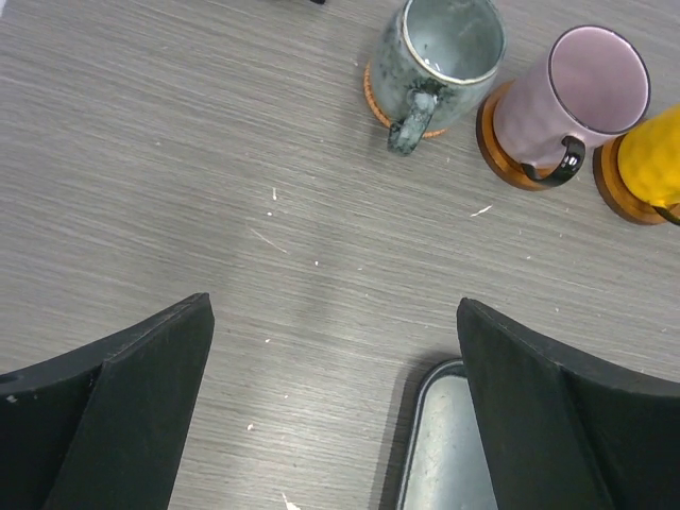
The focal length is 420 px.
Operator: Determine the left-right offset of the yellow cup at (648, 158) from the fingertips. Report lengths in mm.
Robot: right: 275 mm
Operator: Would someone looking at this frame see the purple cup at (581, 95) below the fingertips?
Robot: no
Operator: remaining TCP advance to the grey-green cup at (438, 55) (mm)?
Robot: ~258 mm
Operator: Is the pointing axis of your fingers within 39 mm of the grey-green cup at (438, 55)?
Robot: no
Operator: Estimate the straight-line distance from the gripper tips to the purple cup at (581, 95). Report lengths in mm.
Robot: ~329 mm
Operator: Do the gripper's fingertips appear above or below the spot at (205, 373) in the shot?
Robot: above
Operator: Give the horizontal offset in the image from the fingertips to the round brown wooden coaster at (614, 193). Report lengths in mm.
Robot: right: 264 mm
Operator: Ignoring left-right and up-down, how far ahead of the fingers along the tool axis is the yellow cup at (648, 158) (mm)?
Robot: ~219 mm
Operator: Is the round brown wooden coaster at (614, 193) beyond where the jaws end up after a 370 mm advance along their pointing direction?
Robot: no
